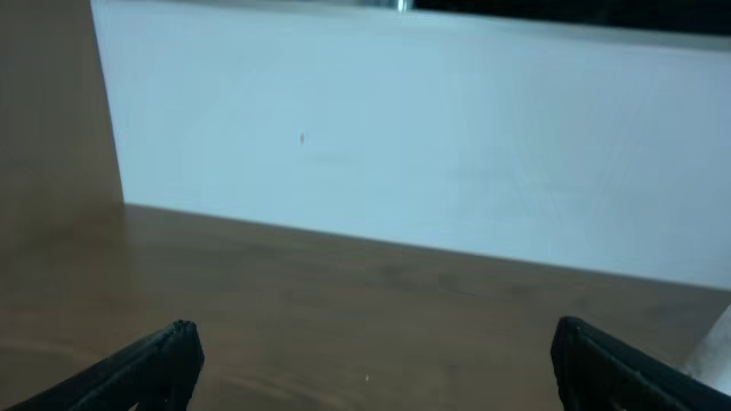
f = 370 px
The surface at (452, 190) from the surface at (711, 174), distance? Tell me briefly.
Measured in 3D, the distance from the surface at (452, 190) to the surface at (711, 174) is 38.4 cm.
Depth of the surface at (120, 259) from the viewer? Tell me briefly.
From the lens, the surface at (120, 259) is about 54.8 cm away.
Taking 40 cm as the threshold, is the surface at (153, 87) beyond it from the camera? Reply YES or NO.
YES
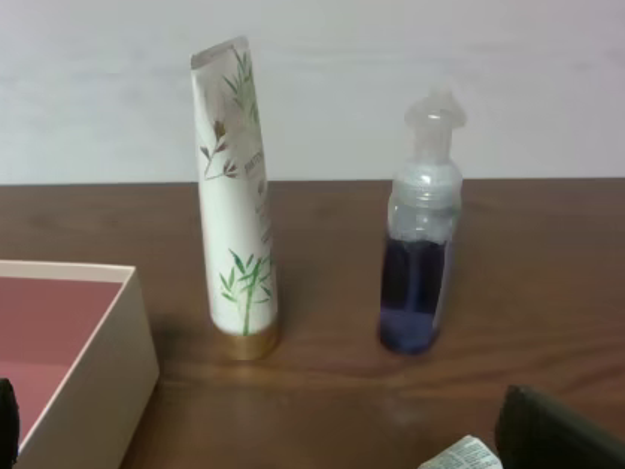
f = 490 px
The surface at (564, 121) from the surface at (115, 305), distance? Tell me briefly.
Measured in 3D, the distance from the surface at (564, 121) to the surface at (115, 305) is 53.2 cm.
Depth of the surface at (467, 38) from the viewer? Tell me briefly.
From the lens, the surface at (467, 38) is about 53.5 cm away.
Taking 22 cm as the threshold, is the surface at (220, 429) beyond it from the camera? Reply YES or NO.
YES
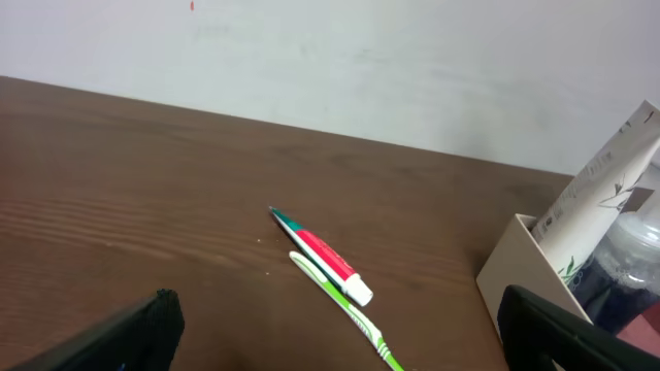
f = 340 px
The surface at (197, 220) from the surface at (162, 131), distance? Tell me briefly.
Measured in 3D, the distance from the surface at (197, 220) to the surface at (162, 131) is 22.5 cm.
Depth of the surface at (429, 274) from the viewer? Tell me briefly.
From the lens, the surface at (429, 274) is about 35.6 cm away.
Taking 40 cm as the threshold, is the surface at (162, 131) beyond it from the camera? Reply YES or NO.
YES
